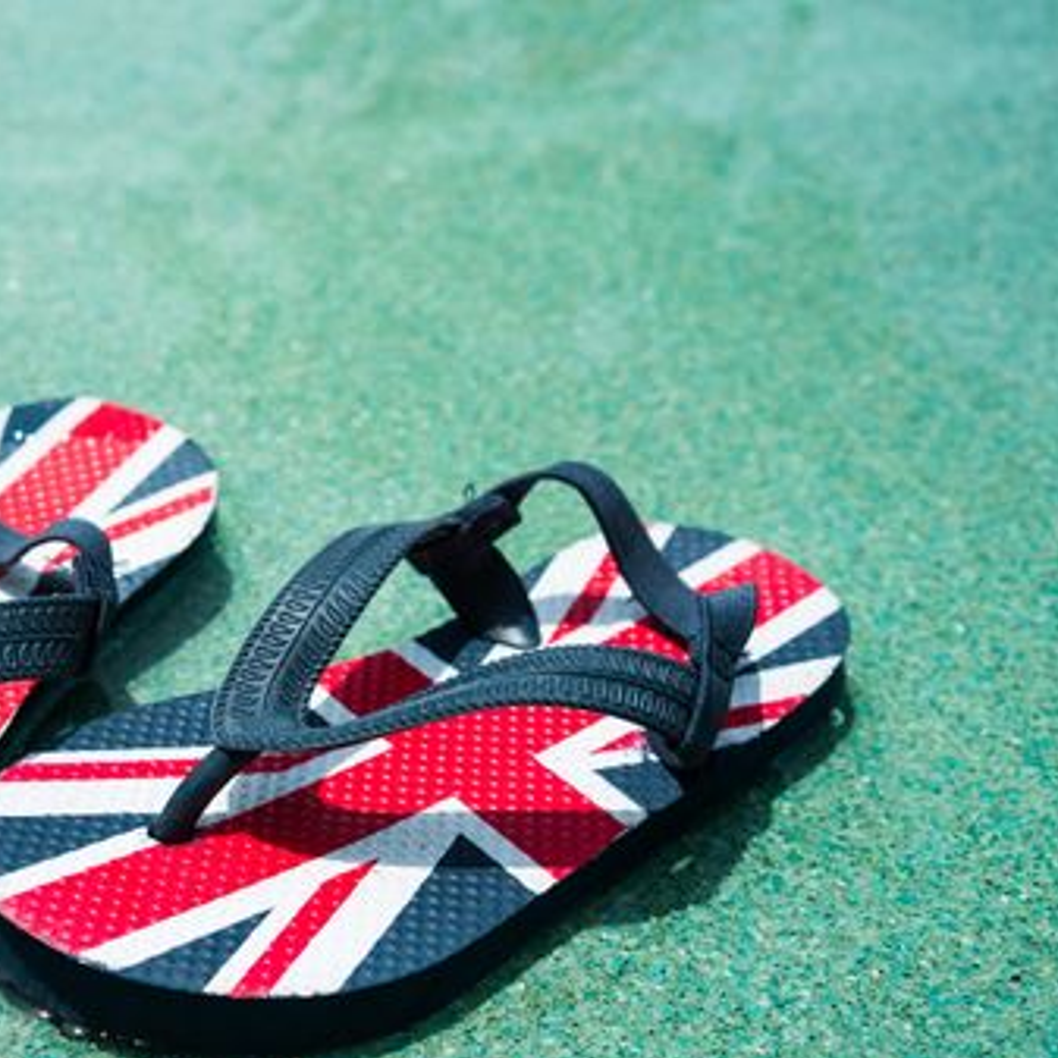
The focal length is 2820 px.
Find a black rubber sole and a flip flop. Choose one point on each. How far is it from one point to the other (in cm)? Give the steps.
Black rubber sole: at (346, 1009), depth ~ 47.9 cm
Flip flop: at (394, 777), depth ~ 52.7 cm
Gap in the image plane ~ 3.6 cm
Depth gap = 52.7 - 47.9 = 4.8 cm
Straight-line distance = sqrt(gap in the image plane**2 + depth gap**2) = sqrt(3.6**2 + 4.8**2) = 6.0 cm
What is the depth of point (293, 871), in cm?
50.1
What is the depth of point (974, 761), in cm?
55.2
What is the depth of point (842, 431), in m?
0.658
